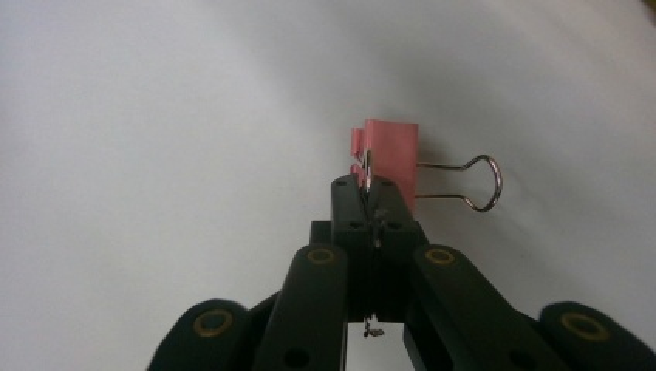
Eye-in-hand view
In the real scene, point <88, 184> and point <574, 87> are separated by 23.4 centimeters, point to point.
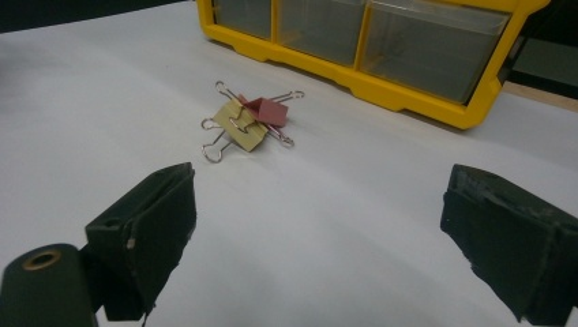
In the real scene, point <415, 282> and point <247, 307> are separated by 9.6 centimeters, point to point.
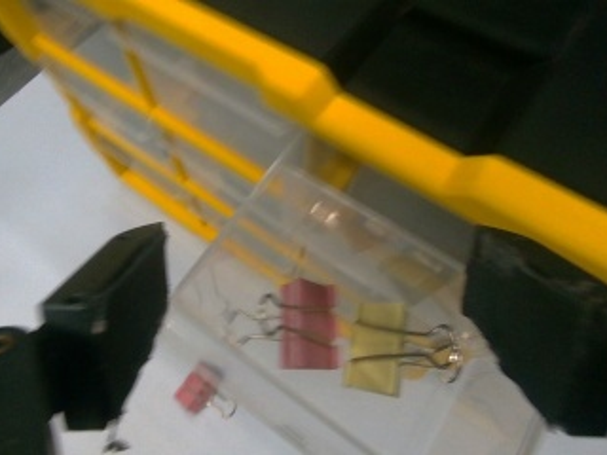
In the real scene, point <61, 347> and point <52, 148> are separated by 53.7 centimeters, point to point.
